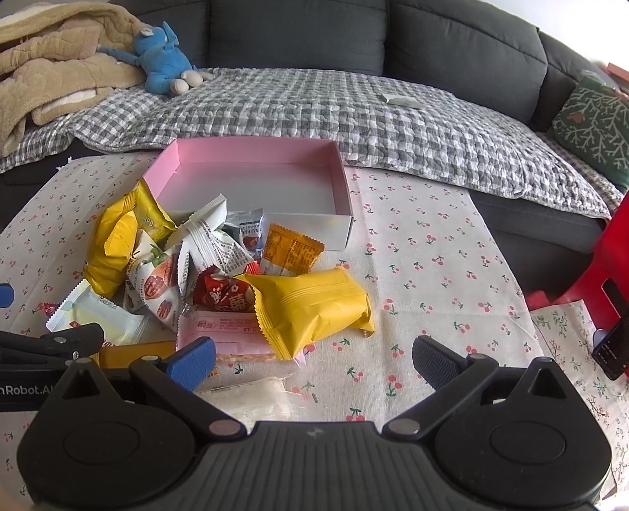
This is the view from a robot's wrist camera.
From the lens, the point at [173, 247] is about 232 mm away.
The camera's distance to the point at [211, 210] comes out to 267 mm.
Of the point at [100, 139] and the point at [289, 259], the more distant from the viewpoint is the point at [100, 139].
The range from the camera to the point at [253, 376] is 217 mm.
